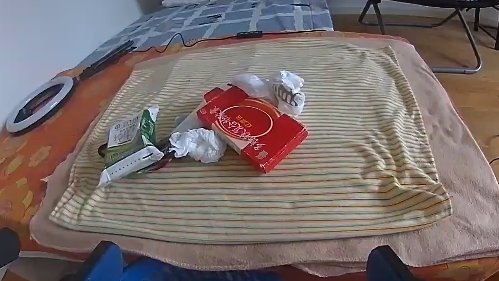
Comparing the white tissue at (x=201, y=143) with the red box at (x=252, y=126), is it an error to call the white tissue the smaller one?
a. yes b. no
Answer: b. no
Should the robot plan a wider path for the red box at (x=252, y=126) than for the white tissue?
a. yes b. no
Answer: a. yes
